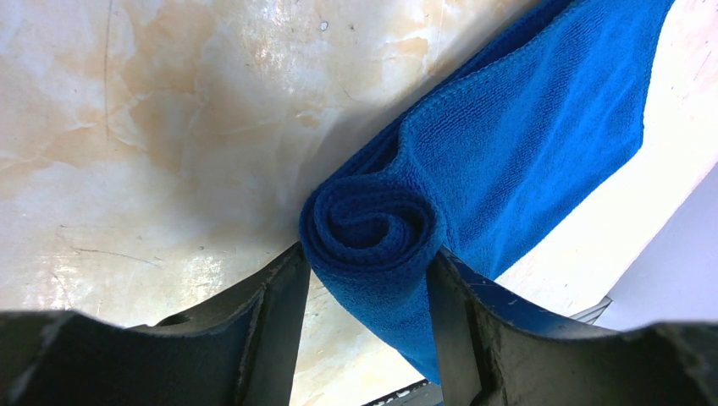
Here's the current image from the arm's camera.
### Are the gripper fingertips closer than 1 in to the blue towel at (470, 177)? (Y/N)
N

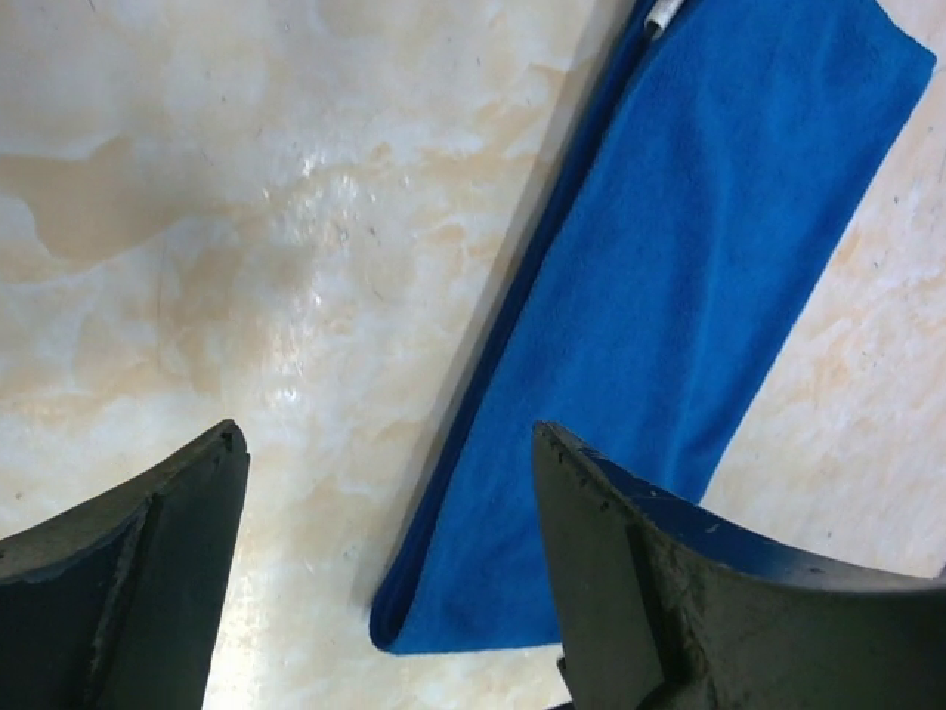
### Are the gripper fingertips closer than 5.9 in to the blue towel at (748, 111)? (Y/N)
N

